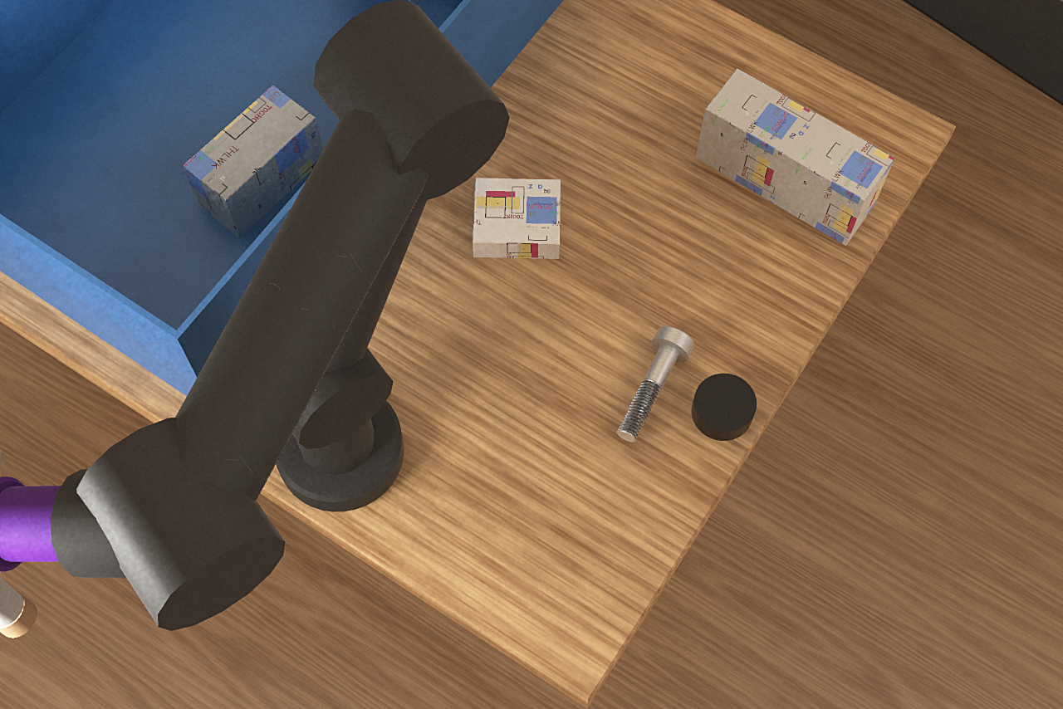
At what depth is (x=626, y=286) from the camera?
1420 millimetres

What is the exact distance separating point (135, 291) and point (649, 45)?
586mm

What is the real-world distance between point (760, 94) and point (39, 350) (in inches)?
52.56

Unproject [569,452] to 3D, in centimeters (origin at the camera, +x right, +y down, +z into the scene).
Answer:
(3.5, 9.1, 134.9)

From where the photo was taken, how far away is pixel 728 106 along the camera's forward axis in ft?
4.600

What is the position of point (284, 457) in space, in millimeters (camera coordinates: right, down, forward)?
(-221, 93, 1308)

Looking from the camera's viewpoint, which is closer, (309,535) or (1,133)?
(1,133)

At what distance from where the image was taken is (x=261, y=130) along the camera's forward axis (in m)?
1.403

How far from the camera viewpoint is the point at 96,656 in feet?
6.812

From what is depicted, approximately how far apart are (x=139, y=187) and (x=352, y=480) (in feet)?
1.305

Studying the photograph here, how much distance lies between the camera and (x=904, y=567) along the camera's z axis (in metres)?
2.135

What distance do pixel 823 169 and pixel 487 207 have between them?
12.69 inches

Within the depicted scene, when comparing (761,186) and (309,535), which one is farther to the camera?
(309,535)

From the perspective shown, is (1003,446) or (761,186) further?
(1003,446)

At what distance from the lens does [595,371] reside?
1.383 metres

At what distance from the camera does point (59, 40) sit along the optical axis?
151.5 cm

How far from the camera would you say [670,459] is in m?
1.346
